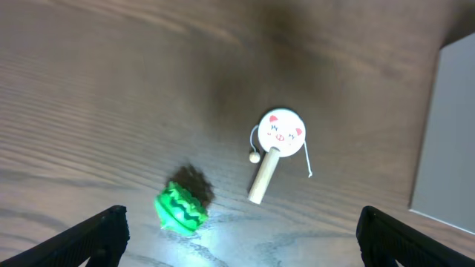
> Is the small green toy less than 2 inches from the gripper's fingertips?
nope
